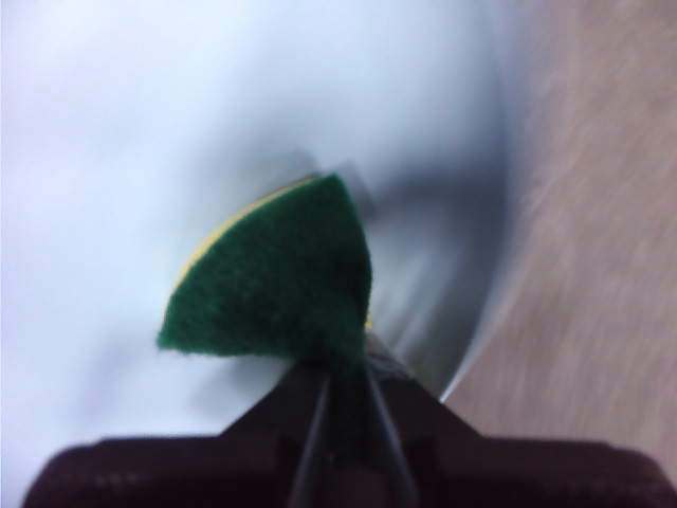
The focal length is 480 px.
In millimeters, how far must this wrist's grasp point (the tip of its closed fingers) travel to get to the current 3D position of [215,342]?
38

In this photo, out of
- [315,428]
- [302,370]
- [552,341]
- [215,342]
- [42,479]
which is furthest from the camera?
[552,341]

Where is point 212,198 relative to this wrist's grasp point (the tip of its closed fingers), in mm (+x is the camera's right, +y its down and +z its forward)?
(-55, -48, 62)

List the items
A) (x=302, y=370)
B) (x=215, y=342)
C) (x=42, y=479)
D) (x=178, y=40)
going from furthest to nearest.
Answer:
(x=178, y=40), (x=215, y=342), (x=302, y=370), (x=42, y=479)

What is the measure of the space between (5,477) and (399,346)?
0.527 ft

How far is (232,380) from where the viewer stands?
0.197 m

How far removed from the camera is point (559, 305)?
0.252 m

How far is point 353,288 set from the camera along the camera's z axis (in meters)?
0.131

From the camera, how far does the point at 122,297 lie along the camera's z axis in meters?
0.185

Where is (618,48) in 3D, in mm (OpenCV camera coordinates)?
(160, -120, 282)

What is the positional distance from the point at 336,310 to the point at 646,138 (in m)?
0.254

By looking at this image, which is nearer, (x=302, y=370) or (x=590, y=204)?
(x=302, y=370)

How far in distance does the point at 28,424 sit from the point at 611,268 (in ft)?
0.930

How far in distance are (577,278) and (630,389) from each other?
0.224ft

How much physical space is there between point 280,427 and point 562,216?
0.730 feet

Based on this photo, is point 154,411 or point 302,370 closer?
point 302,370

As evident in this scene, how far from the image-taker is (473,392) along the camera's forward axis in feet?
0.757

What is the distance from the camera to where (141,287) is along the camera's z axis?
18.7 cm

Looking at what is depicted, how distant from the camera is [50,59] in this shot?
0.184 meters

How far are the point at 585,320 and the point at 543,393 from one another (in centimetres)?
4.7

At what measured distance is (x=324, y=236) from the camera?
14.0cm

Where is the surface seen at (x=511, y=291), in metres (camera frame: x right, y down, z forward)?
(0.084, 0.020, 0.243)

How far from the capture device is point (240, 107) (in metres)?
0.203

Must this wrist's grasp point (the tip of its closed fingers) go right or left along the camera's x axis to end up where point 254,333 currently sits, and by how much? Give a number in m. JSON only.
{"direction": "left", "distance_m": 0.025}

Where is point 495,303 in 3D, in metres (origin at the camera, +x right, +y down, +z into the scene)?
(0.075, 0.025, 0.240)

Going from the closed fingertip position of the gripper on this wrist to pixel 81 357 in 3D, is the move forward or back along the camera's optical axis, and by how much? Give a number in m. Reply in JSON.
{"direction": "forward", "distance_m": 0.047}

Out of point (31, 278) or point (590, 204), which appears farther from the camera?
point (590, 204)
